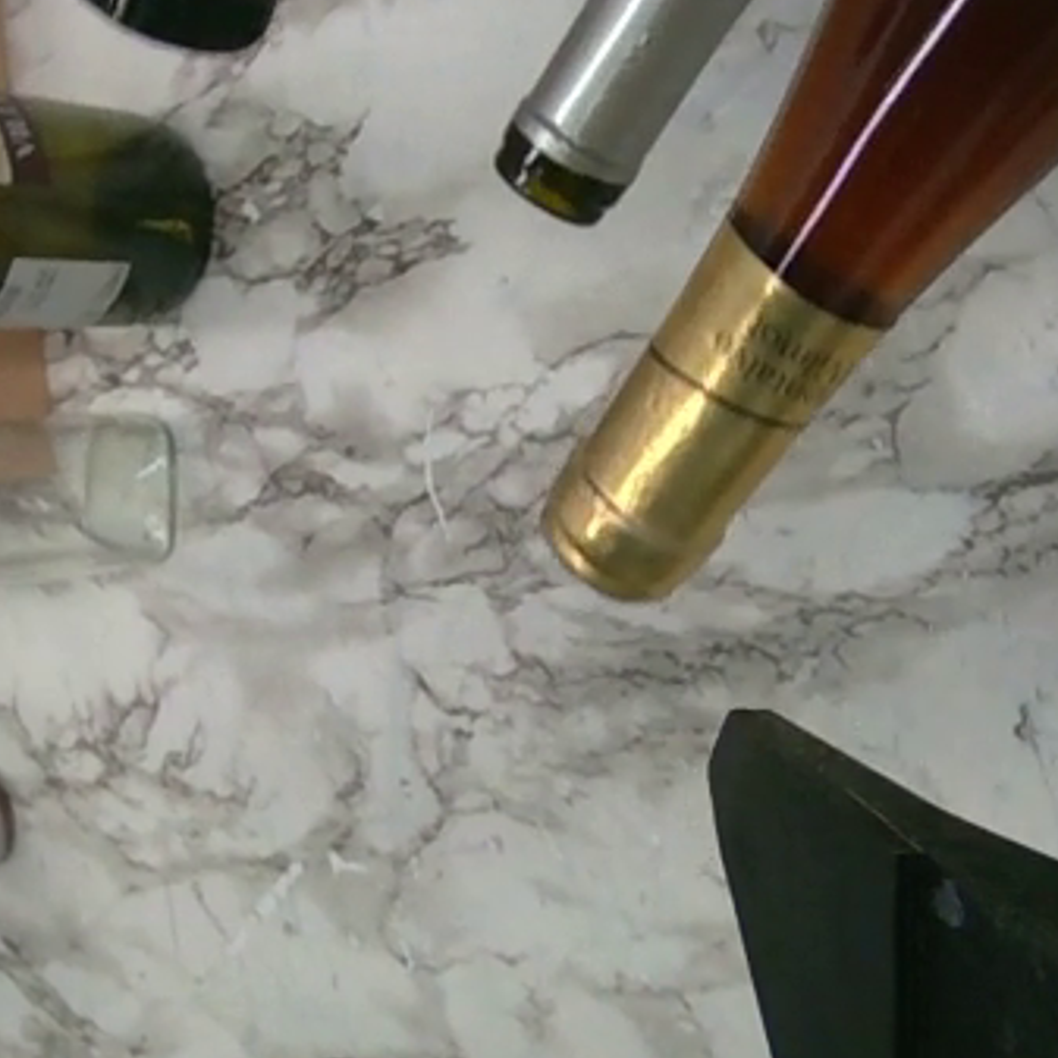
The width of the gold foil cap is 3cm.
Seen from the camera, the gold foil cap lies at a depth of 20cm.
